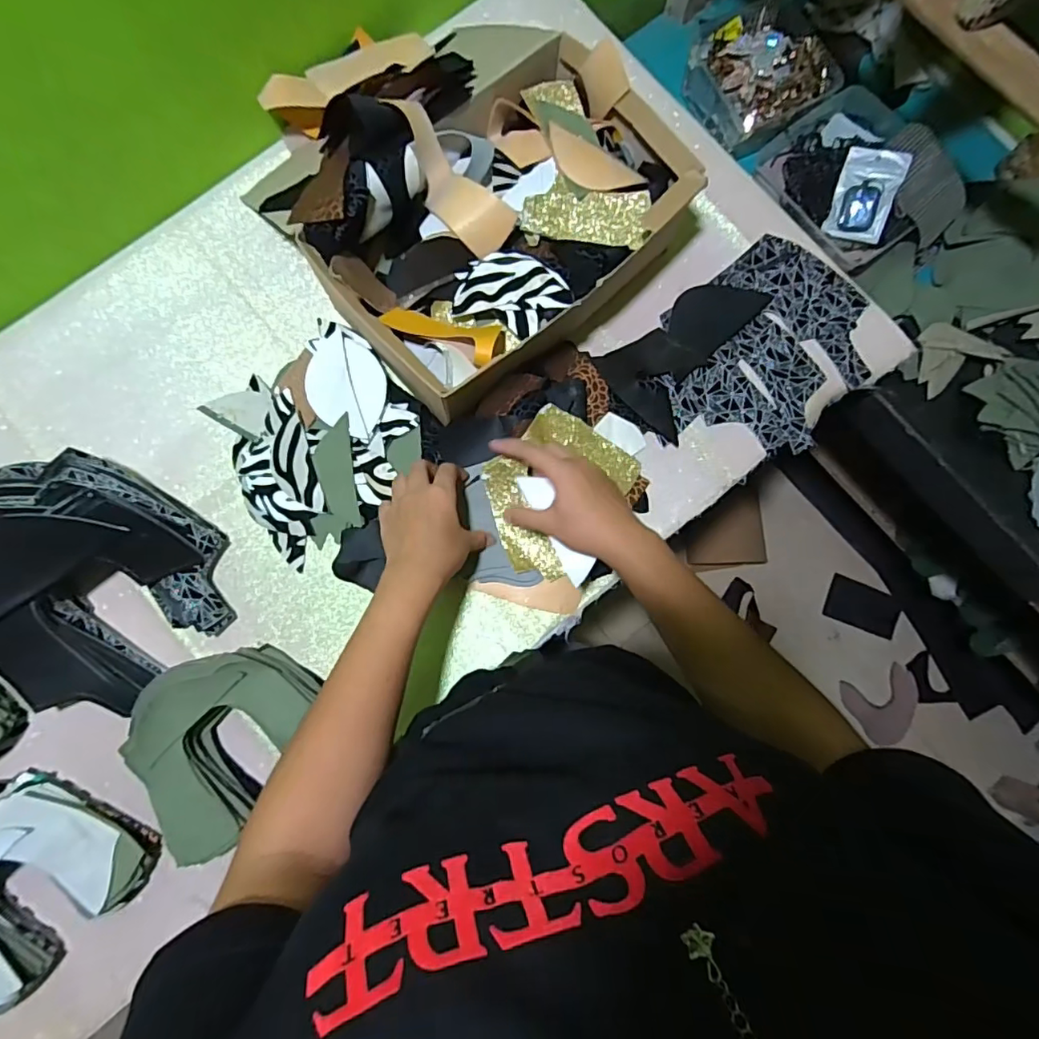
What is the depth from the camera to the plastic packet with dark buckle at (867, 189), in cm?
66.2
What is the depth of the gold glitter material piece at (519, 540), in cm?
51.9
